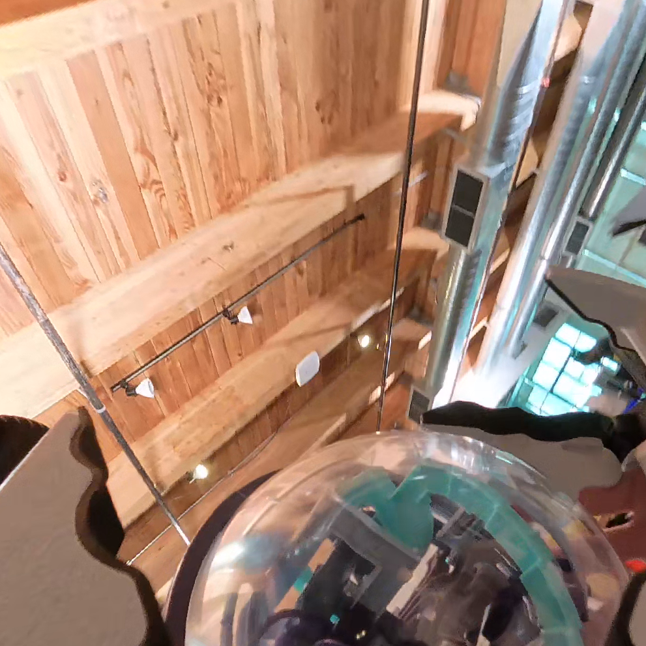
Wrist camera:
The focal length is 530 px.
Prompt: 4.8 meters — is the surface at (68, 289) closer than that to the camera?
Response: Yes.

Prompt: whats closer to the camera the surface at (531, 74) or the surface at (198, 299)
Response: The surface at (198, 299).

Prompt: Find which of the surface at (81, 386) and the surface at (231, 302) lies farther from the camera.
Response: The surface at (231, 302).

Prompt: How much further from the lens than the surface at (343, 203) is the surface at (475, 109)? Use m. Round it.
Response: 0.8 meters.

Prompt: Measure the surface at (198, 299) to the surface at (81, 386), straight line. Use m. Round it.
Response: 0.8 meters.

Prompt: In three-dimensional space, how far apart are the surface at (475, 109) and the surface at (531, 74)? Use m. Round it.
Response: 0.7 meters.

